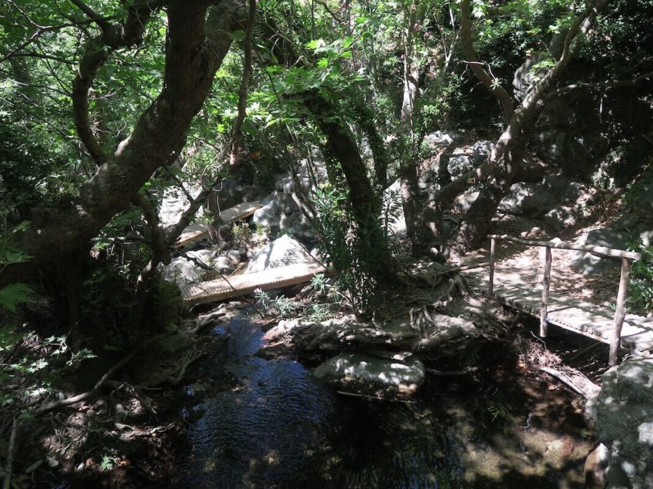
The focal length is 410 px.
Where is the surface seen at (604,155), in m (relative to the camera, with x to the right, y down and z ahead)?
(5.29, -1.70, 7.70)

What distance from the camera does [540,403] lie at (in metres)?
4.00

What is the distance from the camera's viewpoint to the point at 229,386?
4917mm

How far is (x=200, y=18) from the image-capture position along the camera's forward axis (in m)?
2.05

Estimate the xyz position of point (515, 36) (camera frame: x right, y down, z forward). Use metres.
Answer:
(4.20, -4.63, 9.02)

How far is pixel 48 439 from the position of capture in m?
3.67

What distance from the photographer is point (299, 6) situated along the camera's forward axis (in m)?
5.19

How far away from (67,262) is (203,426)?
7.09 feet

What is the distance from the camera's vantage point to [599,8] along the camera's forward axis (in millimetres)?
5657

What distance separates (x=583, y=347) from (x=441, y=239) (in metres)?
3.15

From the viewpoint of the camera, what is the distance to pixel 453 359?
4884 mm

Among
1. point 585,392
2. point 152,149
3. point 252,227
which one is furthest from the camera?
point 252,227

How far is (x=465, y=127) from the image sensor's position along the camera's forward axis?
10.2 meters

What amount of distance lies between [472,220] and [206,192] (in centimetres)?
517

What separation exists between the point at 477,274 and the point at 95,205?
544cm

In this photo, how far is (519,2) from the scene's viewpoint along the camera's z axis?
6.12m

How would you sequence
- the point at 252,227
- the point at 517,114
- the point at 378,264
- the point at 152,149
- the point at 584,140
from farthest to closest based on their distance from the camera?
the point at 252,227 > the point at 584,140 > the point at 517,114 > the point at 378,264 > the point at 152,149

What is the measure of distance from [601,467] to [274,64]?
4.49 m

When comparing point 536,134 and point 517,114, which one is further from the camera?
point 536,134

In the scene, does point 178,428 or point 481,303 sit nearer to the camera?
point 178,428

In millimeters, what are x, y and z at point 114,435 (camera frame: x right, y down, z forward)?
(-2005, 1810, 3900)

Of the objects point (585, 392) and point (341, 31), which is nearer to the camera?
point (585, 392)

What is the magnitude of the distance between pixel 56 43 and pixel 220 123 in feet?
11.2
